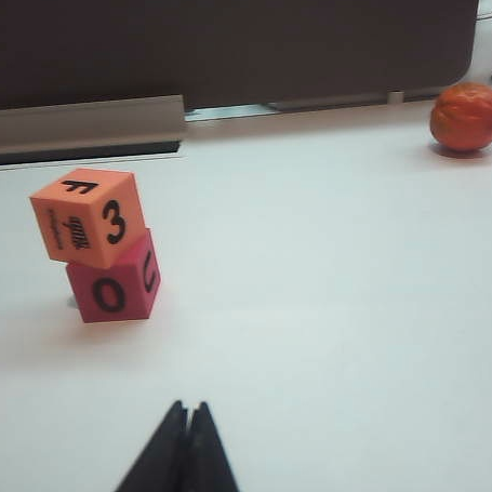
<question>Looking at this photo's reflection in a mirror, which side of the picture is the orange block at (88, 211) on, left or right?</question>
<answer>right</answer>
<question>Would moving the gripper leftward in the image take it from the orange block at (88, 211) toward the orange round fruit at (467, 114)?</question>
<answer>no</answer>
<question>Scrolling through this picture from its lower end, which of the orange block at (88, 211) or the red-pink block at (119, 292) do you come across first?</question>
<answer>the red-pink block</answer>
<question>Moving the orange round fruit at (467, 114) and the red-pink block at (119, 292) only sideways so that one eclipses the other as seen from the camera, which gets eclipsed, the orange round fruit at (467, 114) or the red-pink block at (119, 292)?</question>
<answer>the orange round fruit</answer>
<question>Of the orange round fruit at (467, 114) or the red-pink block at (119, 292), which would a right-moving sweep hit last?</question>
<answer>the orange round fruit</answer>
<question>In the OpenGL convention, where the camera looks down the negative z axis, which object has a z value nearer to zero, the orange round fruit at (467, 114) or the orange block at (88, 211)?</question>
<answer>the orange block</answer>
